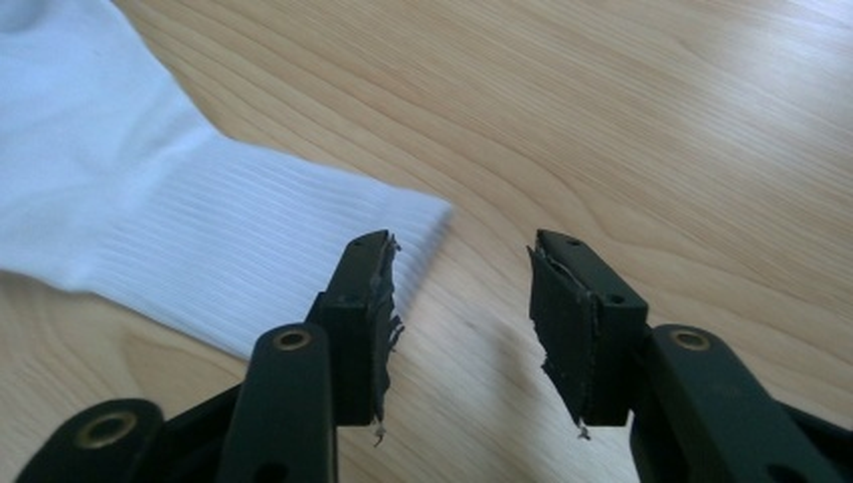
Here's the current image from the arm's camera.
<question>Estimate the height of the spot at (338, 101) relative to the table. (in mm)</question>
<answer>0 millimetres</answer>
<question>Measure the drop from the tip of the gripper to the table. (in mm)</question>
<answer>30 millimetres</answer>
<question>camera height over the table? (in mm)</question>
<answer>132 millimetres</answer>
